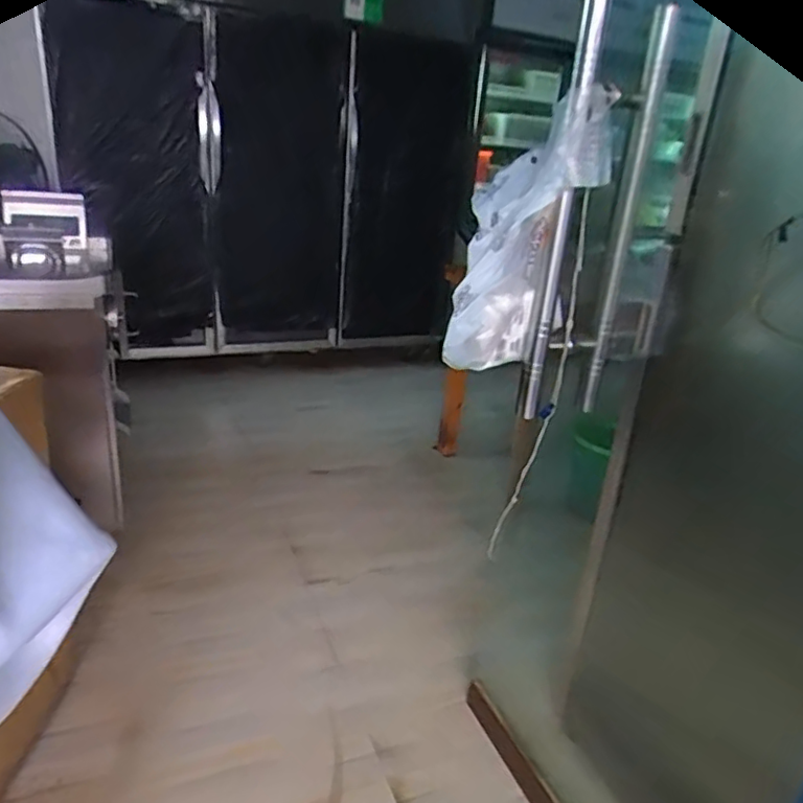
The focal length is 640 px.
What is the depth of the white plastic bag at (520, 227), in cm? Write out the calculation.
Endpoints: (596, 84), (455, 369)
True size ~ 46.0 cm
Size in the image = sqrt((596 - 455)**2 + (369 - 84)**2) = 318 px
Distance from the camera = focal length * true size / size in the image = 640 * 46.0 / 318 = 92.6 cm
